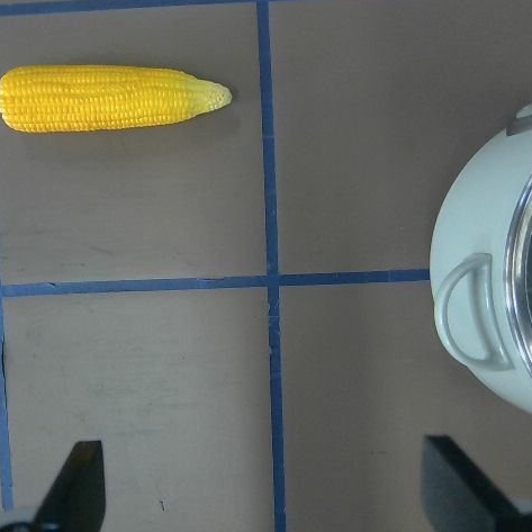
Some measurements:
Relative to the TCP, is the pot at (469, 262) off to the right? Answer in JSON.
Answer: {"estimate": true}
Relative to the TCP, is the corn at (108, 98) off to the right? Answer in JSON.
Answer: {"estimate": false}
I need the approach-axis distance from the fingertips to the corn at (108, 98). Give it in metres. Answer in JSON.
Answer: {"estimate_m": 0.255}
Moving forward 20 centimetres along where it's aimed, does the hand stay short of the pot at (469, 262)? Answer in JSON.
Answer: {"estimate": false}
